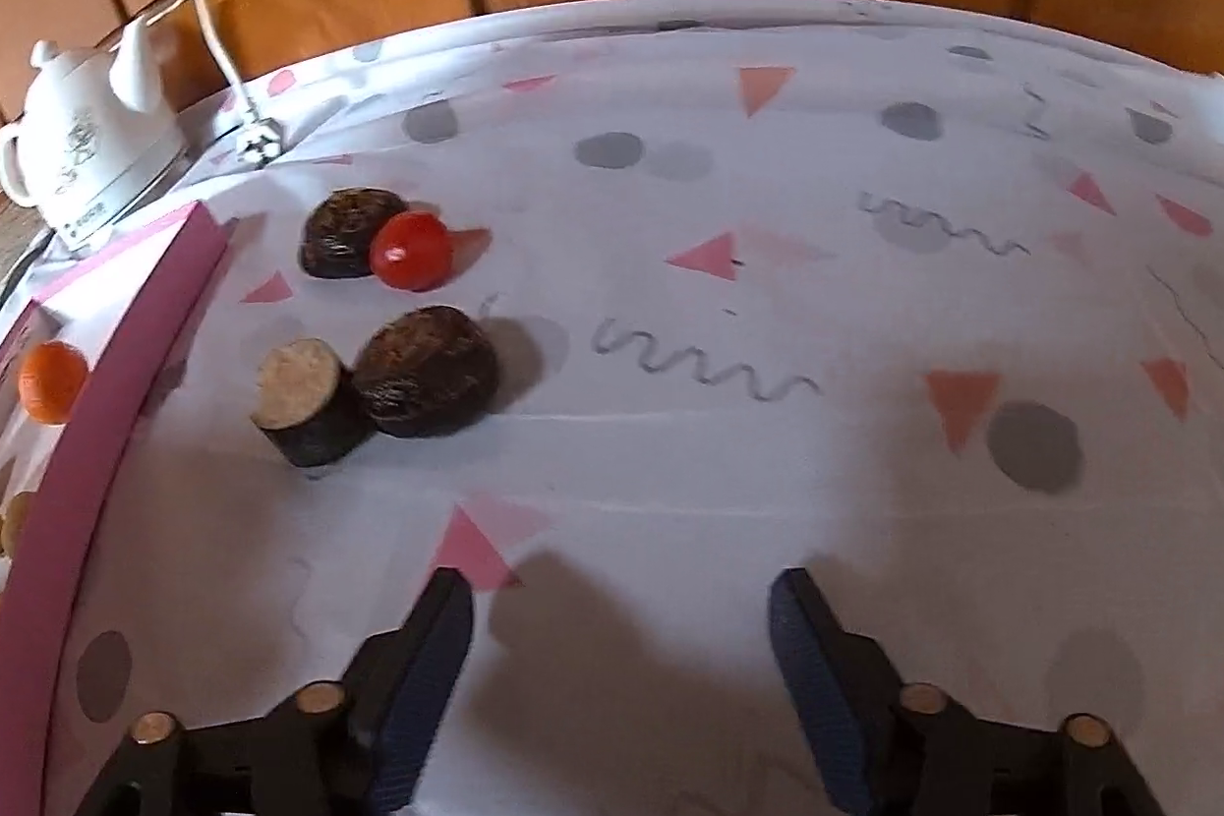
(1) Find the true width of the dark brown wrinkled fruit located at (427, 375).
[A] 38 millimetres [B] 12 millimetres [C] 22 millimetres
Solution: A
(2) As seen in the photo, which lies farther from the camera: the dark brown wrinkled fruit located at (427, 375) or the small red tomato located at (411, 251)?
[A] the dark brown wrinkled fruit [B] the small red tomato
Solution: B
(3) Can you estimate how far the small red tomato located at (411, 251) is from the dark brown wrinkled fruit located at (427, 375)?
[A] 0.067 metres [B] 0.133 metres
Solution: A
